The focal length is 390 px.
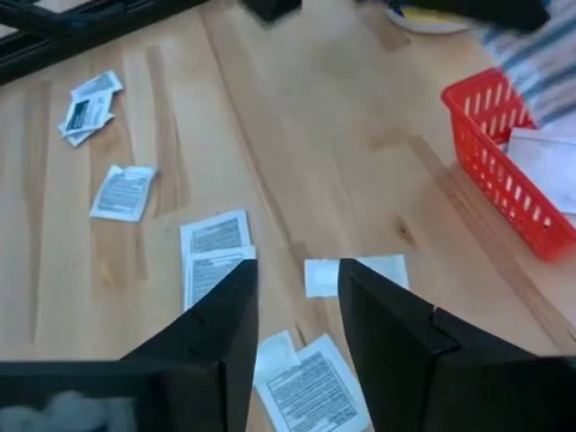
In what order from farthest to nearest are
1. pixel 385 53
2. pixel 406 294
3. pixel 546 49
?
1. pixel 385 53
2. pixel 546 49
3. pixel 406 294

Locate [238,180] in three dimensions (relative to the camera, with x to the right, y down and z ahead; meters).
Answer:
(-0.039, -0.027, 0.299)

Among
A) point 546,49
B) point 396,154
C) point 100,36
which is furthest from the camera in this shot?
point 100,36

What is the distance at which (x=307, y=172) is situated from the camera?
0.953 ft

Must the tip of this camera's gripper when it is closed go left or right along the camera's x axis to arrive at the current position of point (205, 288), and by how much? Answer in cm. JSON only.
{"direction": "left", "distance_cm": 5.9}

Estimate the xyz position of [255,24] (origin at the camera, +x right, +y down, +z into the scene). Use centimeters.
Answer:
(-3.5, -20.2, 40.9)

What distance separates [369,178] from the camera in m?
0.277

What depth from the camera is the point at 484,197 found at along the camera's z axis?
0.253 metres

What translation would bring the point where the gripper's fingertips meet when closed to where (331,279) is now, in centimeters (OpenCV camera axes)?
(2.1, 2.0, 13.2)

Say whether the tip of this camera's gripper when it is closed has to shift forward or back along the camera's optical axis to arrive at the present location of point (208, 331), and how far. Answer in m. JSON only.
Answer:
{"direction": "back", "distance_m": 0.043}

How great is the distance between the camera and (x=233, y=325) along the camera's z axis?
2.69 inches

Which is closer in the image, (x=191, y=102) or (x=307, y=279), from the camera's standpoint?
(x=307, y=279)

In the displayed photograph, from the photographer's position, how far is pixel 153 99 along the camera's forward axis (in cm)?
37.5

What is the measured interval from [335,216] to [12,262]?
0.256 m

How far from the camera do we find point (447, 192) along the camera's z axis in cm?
26.0

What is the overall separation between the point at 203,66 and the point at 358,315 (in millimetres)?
353

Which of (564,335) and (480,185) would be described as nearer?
(564,335)

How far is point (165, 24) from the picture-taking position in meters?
0.447

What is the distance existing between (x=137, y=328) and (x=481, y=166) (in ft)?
0.770

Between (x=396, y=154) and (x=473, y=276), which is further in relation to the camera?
(x=396, y=154)

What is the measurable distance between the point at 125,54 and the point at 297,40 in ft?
0.649

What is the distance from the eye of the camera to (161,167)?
324 mm

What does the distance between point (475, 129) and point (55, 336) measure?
29.2 centimetres

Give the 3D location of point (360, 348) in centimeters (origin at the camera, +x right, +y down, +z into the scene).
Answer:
(1.7, 3.2, 9.5)

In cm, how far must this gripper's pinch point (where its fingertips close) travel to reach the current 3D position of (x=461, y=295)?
14.8

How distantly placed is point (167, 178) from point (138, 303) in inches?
4.17

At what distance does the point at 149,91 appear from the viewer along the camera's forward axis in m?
0.383
